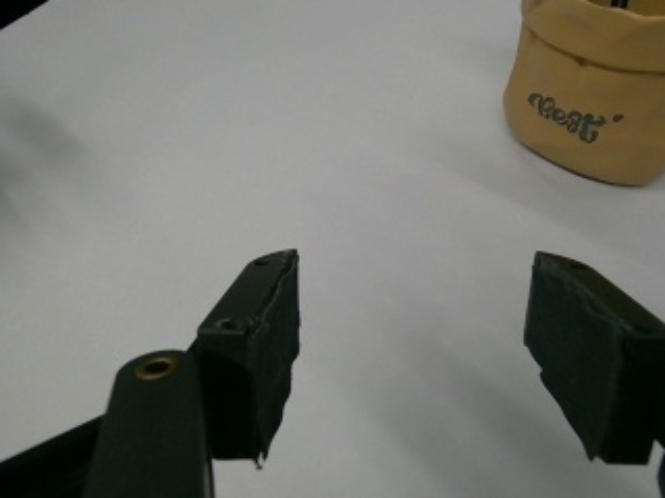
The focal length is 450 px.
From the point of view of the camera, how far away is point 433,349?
16.7 centimetres

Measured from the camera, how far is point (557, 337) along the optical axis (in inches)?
3.38

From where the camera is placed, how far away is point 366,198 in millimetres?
216

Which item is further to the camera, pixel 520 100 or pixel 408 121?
pixel 408 121

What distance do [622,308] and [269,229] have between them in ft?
0.572

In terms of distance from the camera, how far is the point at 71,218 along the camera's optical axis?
11.03 inches

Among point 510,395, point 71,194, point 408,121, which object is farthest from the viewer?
point 71,194

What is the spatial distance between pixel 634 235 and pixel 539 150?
0.054 meters

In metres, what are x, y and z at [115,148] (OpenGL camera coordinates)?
(-0.141, 0.066, -0.305)

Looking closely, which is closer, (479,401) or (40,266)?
(479,401)

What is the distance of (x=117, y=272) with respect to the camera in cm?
24.3

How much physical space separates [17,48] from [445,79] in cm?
41.7

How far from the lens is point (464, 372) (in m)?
0.159

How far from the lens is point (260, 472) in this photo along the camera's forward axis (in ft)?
0.541

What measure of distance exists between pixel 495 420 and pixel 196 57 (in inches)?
12.37

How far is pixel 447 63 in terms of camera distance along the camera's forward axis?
24.9 cm

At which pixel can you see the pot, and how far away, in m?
(628, 88), 0.144 m

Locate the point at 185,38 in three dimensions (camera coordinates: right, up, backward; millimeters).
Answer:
(-112, 163, -357)
